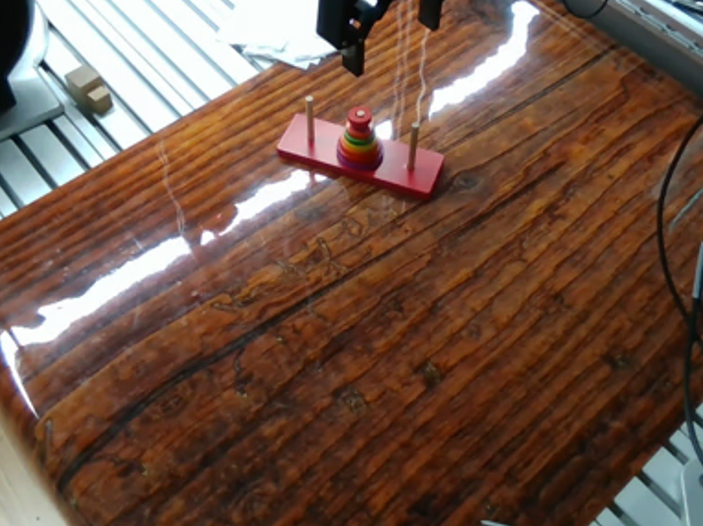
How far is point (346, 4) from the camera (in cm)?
64.7
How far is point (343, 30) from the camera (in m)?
0.66
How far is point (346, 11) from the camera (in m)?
0.65
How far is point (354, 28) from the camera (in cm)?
68.0
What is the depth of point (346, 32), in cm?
66.9
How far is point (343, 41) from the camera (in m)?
0.67
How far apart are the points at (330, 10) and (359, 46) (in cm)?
4.9
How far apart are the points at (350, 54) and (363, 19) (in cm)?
3.6
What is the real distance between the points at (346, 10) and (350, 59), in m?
0.06
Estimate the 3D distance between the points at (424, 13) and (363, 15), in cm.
10.1
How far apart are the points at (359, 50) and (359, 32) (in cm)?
2.1
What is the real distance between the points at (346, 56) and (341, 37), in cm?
3.6
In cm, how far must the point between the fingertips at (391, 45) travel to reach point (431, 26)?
4.4
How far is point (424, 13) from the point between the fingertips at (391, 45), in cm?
4.4
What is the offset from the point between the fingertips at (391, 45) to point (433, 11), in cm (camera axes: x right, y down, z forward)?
3.7, -2.9, 0.1
